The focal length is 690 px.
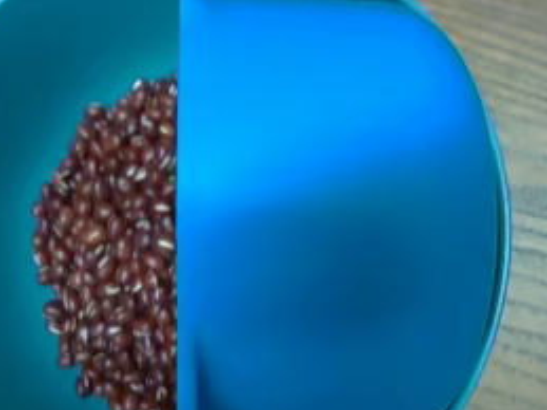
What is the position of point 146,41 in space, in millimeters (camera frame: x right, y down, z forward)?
(-42, -54, 227)

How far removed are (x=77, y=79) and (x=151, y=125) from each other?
0.097 feet

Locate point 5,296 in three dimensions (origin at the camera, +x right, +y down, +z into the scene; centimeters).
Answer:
(-9.1, 3.1, 22.3)

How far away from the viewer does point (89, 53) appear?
223mm

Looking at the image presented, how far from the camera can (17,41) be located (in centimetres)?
20.2

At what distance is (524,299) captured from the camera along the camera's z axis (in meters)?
0.26

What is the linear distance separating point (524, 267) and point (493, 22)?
9.3cm

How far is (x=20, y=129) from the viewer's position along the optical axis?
225 millimetres

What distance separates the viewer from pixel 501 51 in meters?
0.27

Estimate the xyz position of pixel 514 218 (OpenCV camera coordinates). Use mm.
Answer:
(87, 6, 260)

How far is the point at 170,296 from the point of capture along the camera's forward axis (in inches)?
8.53

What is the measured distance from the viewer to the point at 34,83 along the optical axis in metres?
0.22

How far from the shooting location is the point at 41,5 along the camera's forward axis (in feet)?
0.65

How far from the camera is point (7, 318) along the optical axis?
220mm
